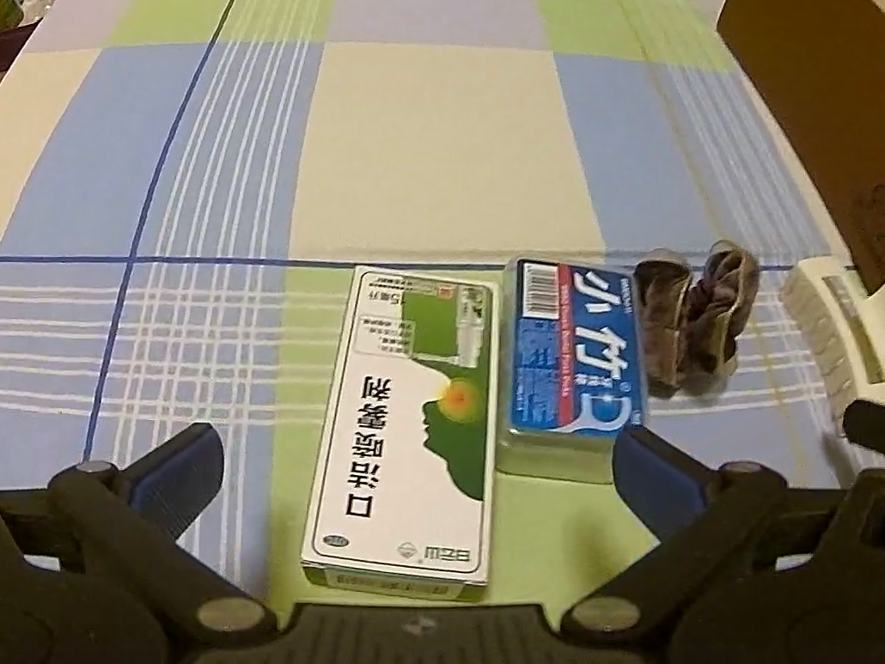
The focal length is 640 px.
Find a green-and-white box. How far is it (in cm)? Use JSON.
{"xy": [400, 503], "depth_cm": 18.4}
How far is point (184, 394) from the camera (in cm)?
23.1
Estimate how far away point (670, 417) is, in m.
0.24
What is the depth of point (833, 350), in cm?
24.9
